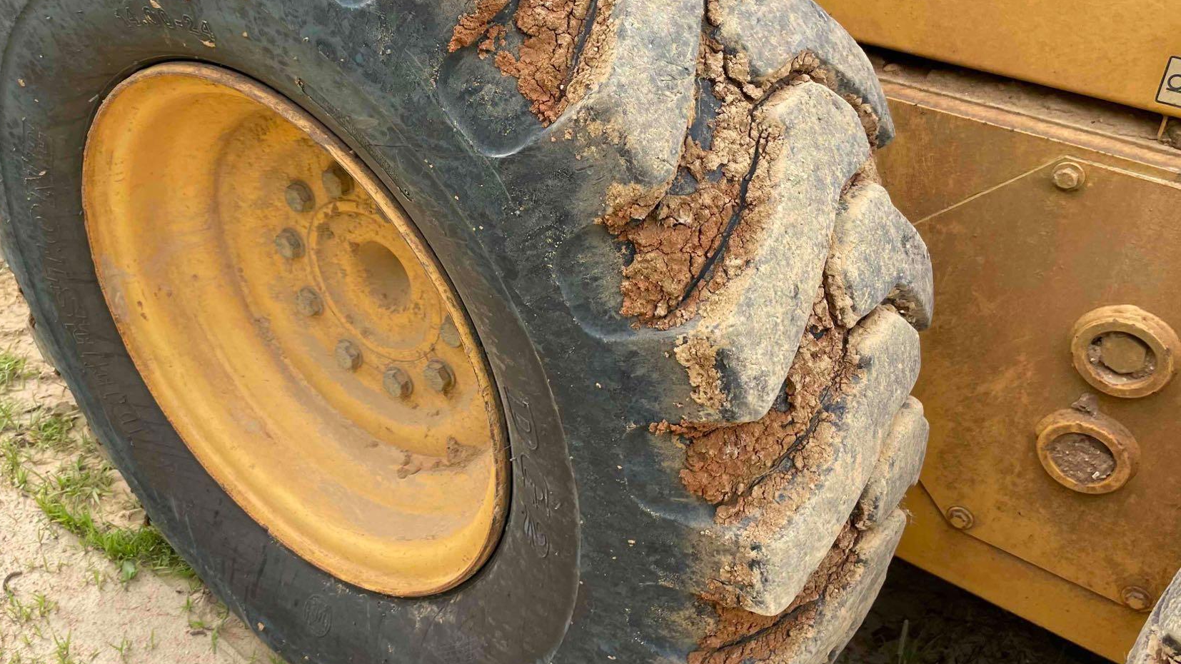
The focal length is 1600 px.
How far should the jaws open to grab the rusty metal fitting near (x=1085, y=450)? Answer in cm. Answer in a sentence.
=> In reality, the rusty metal fitting near (x=1085, y=450) is 10.0 cm wide.
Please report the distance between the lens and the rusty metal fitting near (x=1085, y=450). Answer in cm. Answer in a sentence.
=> The z-distance from the camera to the rusty metal fitting near (x=1085, y=450) is 153.2 cm.
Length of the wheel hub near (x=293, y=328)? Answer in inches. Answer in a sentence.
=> Along its longest axis, the wheel hub near (x=293, y=328) measures 27.5 in.
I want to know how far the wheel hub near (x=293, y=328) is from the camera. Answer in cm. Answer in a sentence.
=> The wheel hub near (x=293, y=328) is at a depth of 193.4 cm.
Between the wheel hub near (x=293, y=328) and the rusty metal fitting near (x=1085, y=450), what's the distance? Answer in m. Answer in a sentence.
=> A straight line from the wheel hub near (x=293, y=328) to the rusty metal fitting near (x=1085, y=450) would be 0.905 m long.
